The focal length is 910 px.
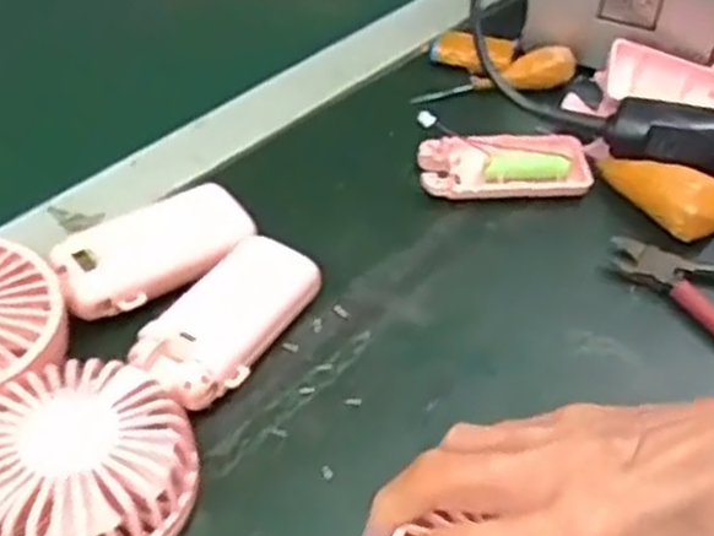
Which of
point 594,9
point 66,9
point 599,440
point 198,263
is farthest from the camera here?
point 66,9

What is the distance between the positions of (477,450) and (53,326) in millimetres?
198

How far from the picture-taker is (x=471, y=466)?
31.4 cm

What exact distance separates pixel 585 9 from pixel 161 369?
1.121 ft

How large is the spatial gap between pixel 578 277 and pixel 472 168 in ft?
0.315

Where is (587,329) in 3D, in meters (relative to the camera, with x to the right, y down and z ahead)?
(0.115, 0.031, 0.447)

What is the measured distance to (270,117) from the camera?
1.798ft

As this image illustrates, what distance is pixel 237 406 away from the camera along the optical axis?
42.2 cm

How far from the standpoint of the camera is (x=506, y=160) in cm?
51.6

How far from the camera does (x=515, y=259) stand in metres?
0.482

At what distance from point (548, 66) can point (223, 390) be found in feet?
0.966

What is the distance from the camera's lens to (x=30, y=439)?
1.179 feet

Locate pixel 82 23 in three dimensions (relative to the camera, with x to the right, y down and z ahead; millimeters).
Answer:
(-223, -200, 763)

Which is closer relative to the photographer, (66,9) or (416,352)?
(416,352)

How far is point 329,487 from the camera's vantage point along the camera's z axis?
1.313 feet

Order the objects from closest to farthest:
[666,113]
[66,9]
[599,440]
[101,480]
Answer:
[599,440] < [101,480] < [666,113] < [66,9]

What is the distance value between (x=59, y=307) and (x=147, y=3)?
1.422 feet

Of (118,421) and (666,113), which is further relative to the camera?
(666,113)

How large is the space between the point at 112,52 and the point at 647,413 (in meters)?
0.594

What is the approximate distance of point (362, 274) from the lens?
1.591 ft

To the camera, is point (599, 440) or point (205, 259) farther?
point (205, 259)

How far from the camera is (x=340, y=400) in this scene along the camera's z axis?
0.425 m

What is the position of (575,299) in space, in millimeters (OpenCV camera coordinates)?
(112, 16, 457)
